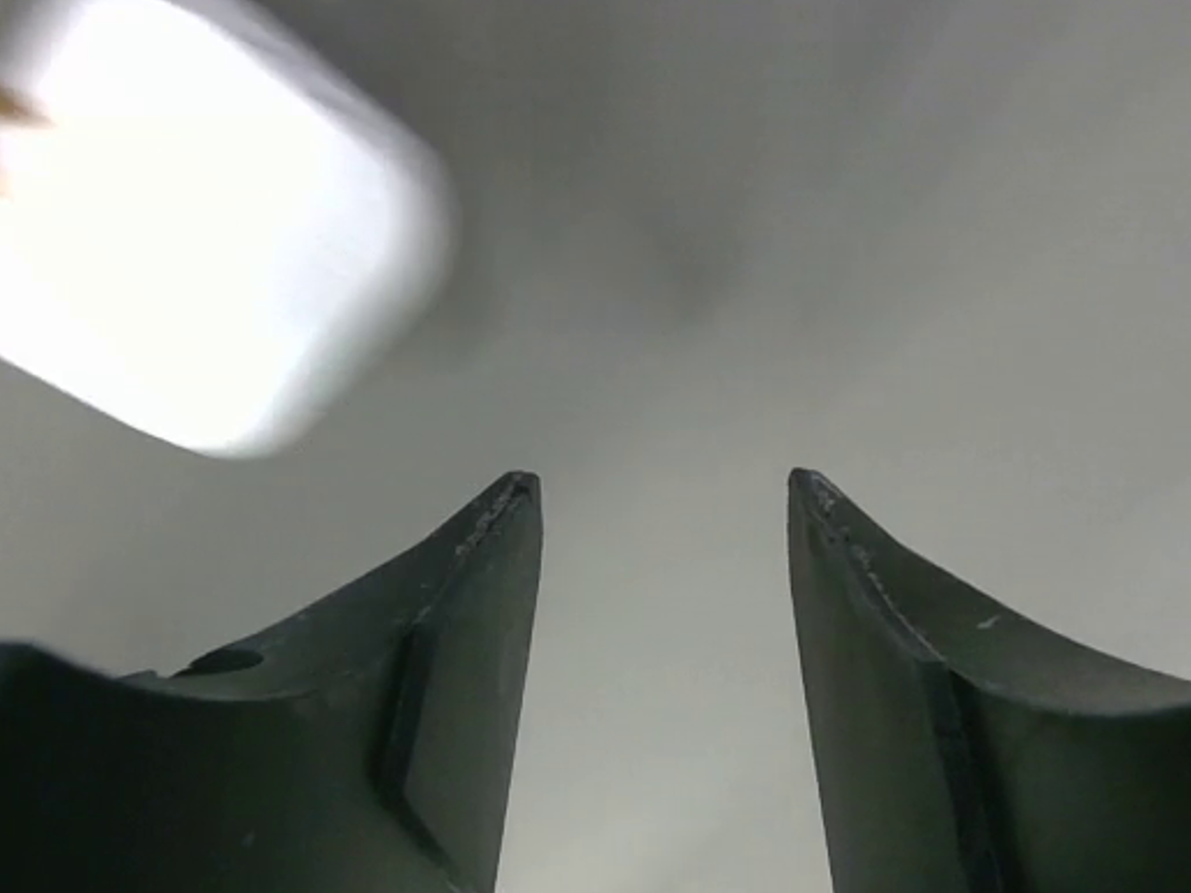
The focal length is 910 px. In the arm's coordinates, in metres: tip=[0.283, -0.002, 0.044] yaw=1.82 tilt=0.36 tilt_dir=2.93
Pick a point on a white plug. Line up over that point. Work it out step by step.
White plug: pixel (209, 230)
Spot straight below the gripper: (634, 387)
Gap right in the picture ≈ -0.066 m
Gap up in the picture ≈ 0.042 m
Picture right, in the arm's axes = (cos(yaw), sin(yaw)) = (cos(1.82), sin(1.82)) = (-0.247, 0.969)
Picture up, in the arm's axes = (-sin(yaw), cos(yaw)) = (-0.969, -0.247)
Move = gap right * picture right + gap up * picture up = -0.066 * (-0.247, 0.969) + 0.042 * (-0.969, -0.247) = (-0.024, -0.074) m
Goal = tip + move = (0.283, -0.002) + (-0.024, -0.074) = (0.259, -0.076) m
Distance to move = sqrt((-0.024)^2 + (-0.074)^2) = 0.078 m
Lined up already (within 0.02 m)? 0.078 >= 0.02, so no
